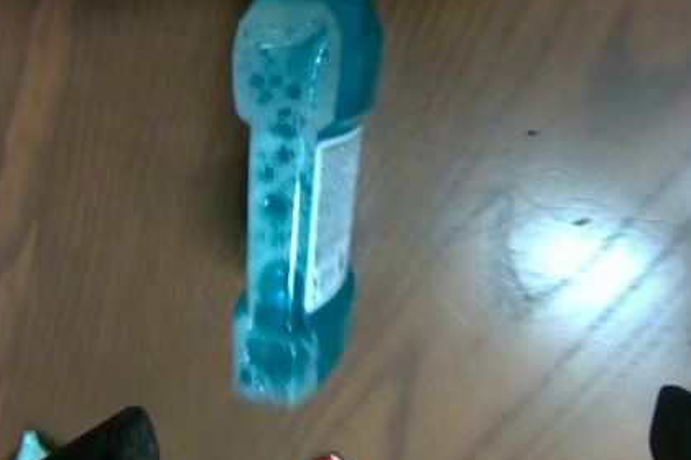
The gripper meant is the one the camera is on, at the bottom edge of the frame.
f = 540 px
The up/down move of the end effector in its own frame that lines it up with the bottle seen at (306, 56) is 2.3 inches up.
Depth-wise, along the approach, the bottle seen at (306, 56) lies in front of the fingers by 3.0 inches.
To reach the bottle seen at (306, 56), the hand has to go left.
